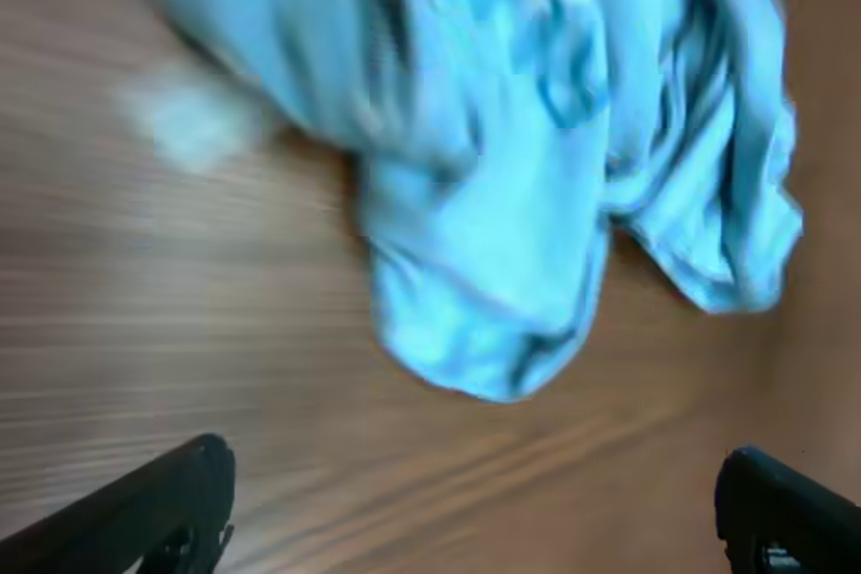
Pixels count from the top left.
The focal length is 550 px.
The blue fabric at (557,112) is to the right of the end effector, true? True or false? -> true
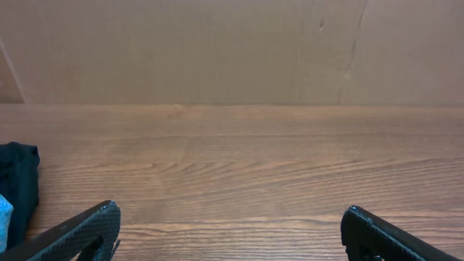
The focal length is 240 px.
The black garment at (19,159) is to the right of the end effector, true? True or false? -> false
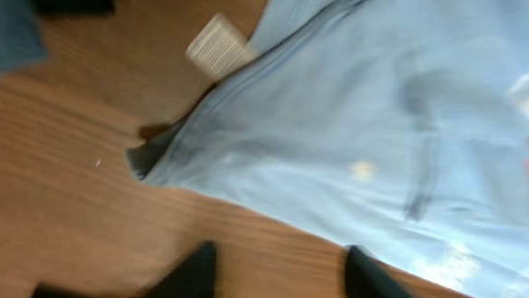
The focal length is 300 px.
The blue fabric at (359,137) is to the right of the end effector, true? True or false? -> true
